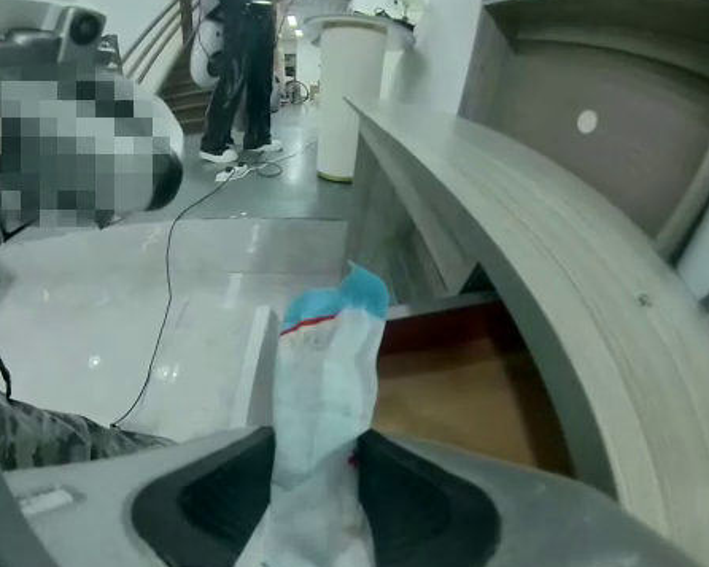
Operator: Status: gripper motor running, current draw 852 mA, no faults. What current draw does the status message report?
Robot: The reported current draw is 852 mA.
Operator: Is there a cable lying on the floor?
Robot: Yes, a thin dark cable runs across the floor.
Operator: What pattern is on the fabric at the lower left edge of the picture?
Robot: A camouflage pattern.
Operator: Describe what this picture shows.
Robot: A gripper with dark fingers holds a crinkled white and blue item near an open drawer under a curved wooden surface, with a person standing in the background on a shiny floor.
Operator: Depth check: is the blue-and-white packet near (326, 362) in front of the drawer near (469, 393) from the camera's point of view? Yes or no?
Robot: Yes
